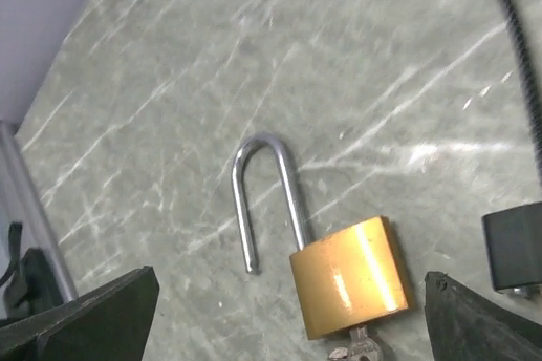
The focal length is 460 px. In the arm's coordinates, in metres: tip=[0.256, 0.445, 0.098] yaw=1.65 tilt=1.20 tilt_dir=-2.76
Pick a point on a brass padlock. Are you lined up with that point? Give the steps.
Brass padlock: at (347, 267)
Going straight down, the gripper lands at: (386, 293)
Offset right in the picture ≈ -0.017 m
Offset up in the picture ≈ 0.012 m
Picture right, in the arm's axes = (cos(yaw), sin(yaw)) = (cos(1.65), sin(1.65)) = (-0.079, 0.997)
Picture up, in the arm's axes = (-sin(yaw), cos(yaw)) = (-0.997, -0.079)
Move = offset right * picture right + offset up * picture up = -0.017 * (-0.079, 0.997) + 0.012 * (-0.997, -0.079) = (-0.011, -0.018) m
New position = tip + move = (0.256, 0.445) + (-0.011, -0.018) = (0.245, 0.427) m
Distance to move = sqrt((-0.011)^2 + (-0.018)^2) = 0.021 m
Lined up (within 0.02 m)? 0.021 >= 0.02, so no
